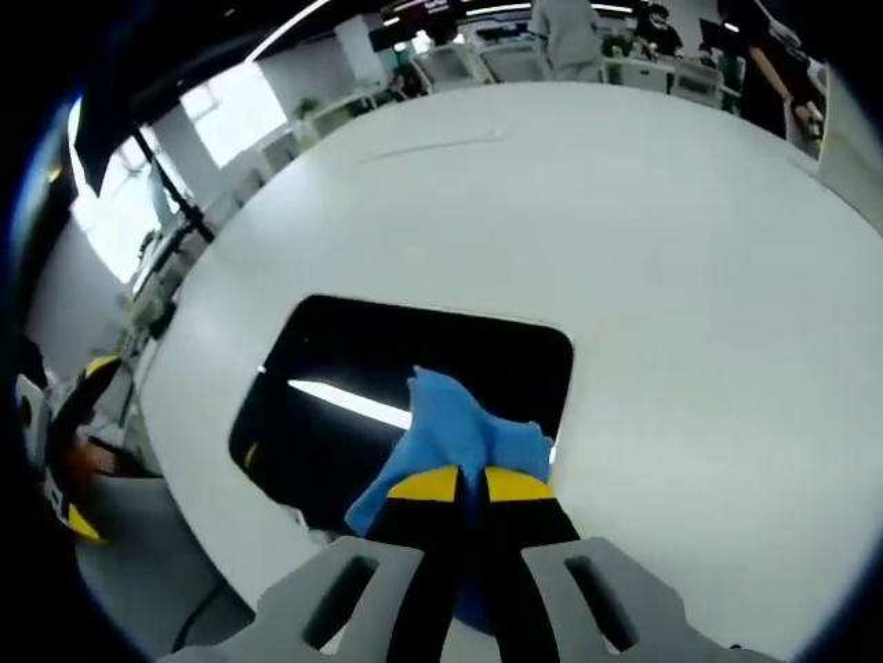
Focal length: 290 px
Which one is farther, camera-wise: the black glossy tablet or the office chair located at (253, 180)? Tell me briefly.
The office chair.
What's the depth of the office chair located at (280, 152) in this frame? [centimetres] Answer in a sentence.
Its depth is about 319.2 centimetres.
